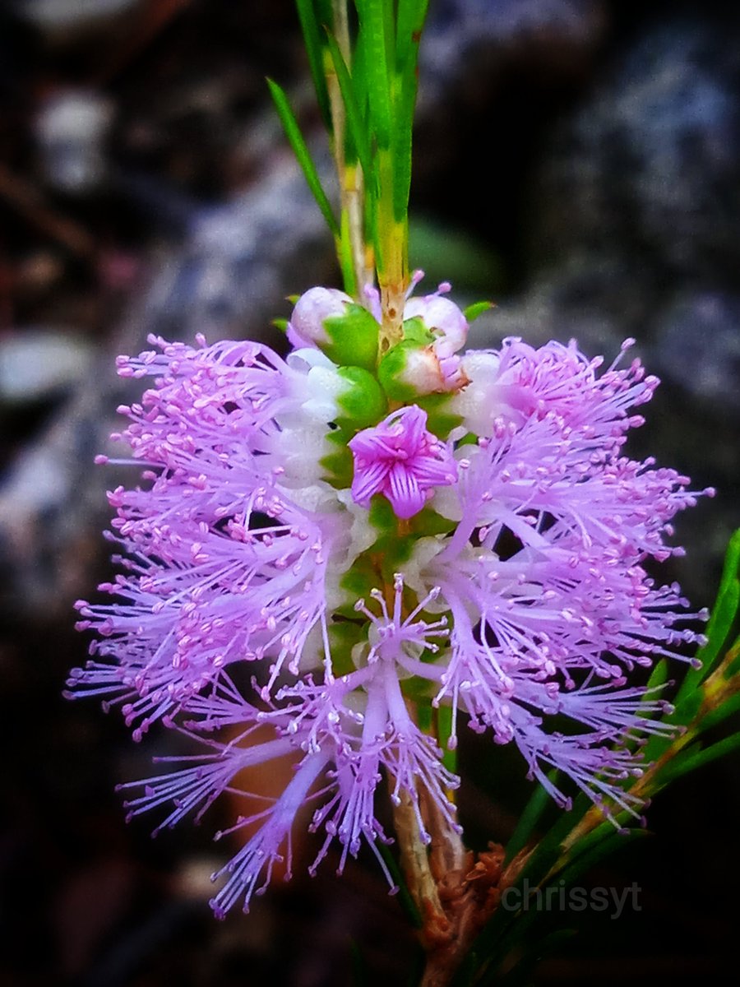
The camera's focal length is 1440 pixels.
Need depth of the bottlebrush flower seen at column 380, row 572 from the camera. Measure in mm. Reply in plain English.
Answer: Around 79 millimeters.
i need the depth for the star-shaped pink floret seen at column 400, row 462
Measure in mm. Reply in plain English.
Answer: Somewhere near 74 millimeters.
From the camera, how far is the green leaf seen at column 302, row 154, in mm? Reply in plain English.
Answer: The depth is 80 millimeters.
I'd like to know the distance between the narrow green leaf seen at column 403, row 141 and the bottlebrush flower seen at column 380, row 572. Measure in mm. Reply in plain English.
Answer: Roughly 23 millimeters in a straight line.
